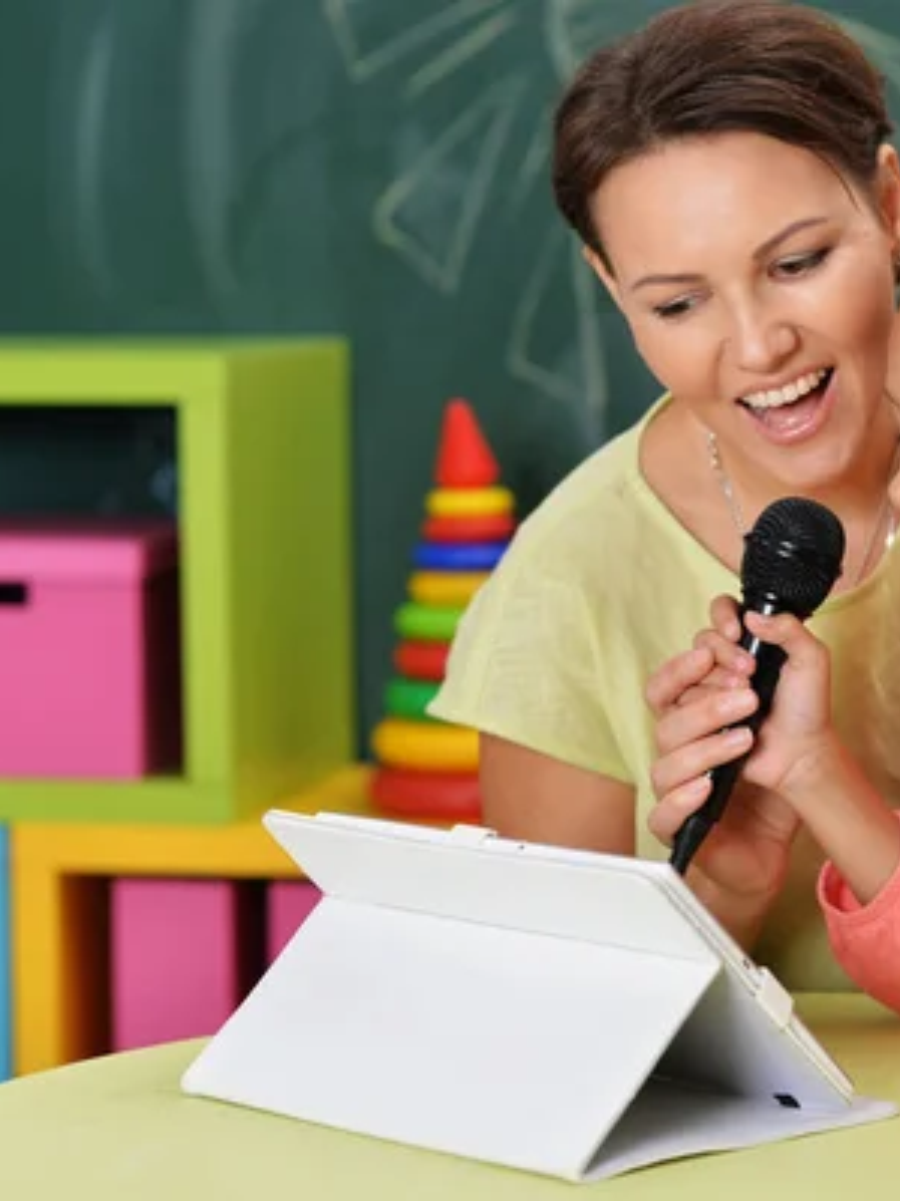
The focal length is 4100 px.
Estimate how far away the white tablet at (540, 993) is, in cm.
208.1
